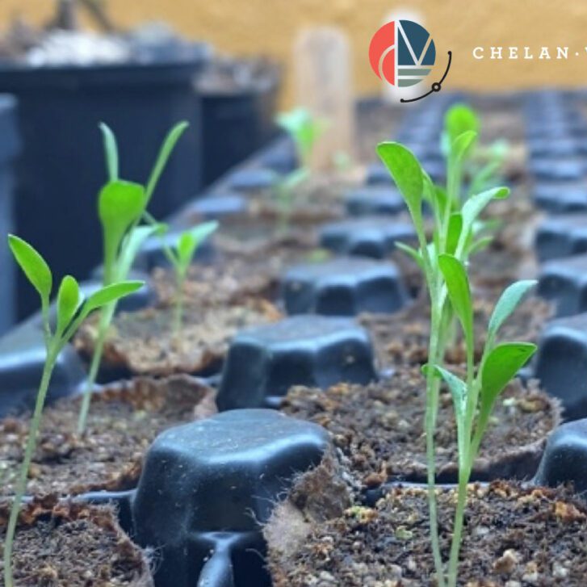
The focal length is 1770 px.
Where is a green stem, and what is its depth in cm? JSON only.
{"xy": [94, 363], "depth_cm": 35.4}
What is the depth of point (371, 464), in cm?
31.4
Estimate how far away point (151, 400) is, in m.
0.369
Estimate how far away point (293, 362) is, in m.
0.355
